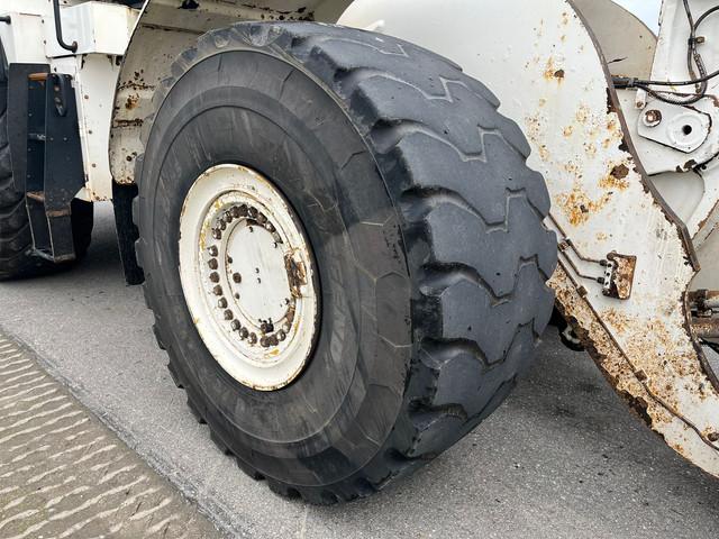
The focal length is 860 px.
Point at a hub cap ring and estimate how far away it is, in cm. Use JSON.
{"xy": [247, 277], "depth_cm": 346.7}
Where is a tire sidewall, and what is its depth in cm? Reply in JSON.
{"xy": [342, 248], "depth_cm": 289.1}
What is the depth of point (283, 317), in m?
3.292
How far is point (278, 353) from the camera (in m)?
3.316
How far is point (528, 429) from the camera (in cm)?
408.0
